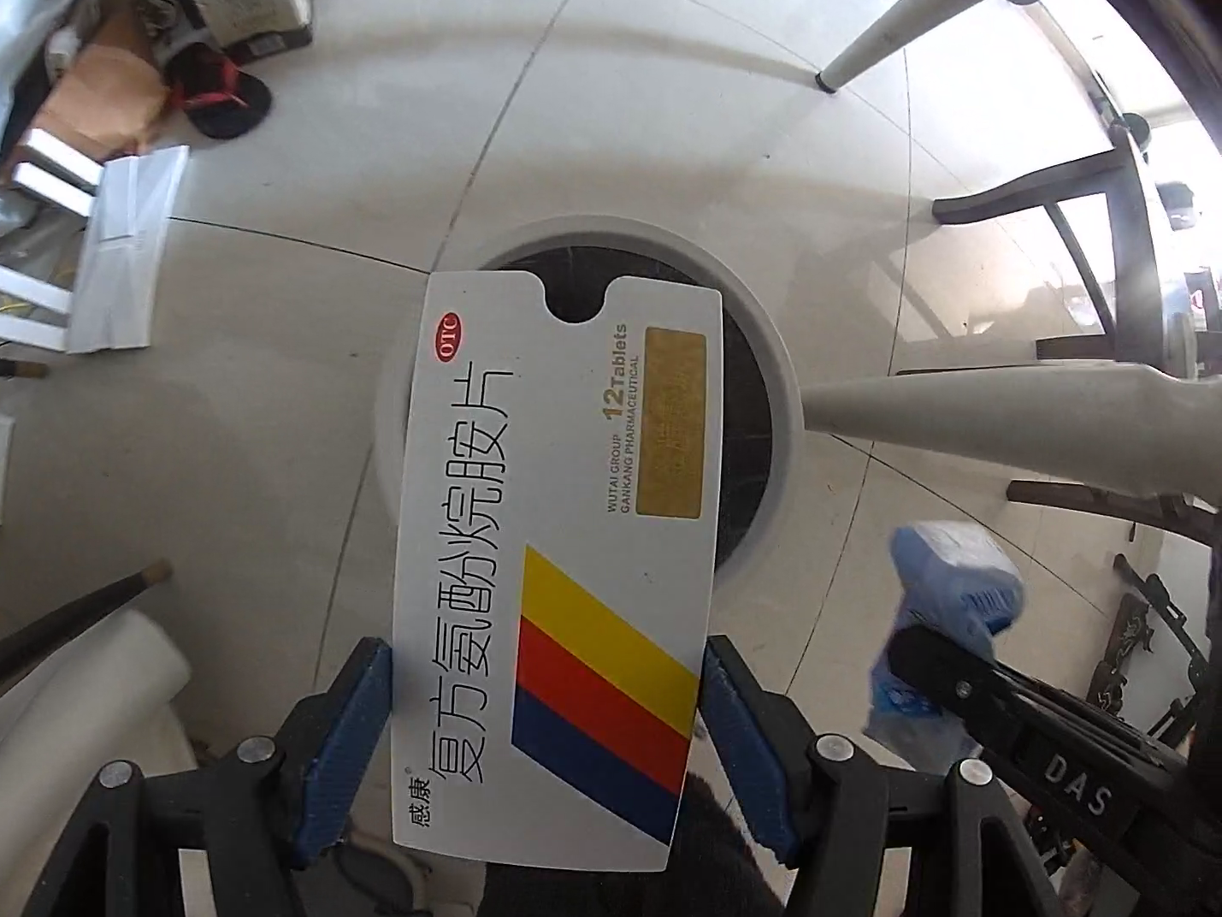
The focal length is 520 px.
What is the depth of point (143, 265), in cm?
41.3
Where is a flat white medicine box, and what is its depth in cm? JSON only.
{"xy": [564, 557], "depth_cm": 10.7}
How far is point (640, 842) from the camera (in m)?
0.10
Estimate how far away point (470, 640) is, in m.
0.11
